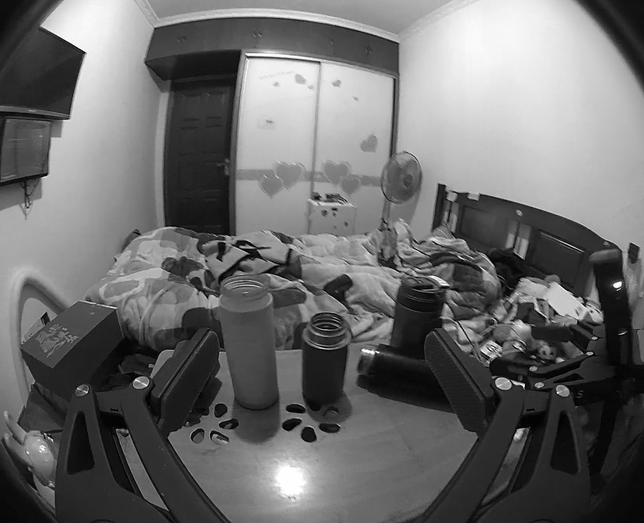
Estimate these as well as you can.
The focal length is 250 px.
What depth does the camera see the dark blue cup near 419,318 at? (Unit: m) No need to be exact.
Around 0.34 meters.

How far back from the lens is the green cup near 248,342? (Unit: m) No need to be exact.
Around 0.25 meters.

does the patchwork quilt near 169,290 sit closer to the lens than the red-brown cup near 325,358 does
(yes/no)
No.

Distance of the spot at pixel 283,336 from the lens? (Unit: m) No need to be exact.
Around 0.59 meters.

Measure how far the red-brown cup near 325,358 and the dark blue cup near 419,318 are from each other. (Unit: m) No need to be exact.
Around 0.16 meters.

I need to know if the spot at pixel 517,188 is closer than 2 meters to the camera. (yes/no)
Yes.

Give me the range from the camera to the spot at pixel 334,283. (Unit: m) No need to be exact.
Around 0.79 meters.

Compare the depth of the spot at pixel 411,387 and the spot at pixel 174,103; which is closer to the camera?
The spot at pixel 411,387.

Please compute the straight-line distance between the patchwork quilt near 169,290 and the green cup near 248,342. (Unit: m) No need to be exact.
Around 0.45 meters.

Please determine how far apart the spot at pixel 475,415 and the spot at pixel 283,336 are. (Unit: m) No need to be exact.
Around 0.56 meters.

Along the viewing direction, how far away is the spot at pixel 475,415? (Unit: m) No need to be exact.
Around 0.06 meters.

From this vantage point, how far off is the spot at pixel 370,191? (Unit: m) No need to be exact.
Around 2.35 meters.

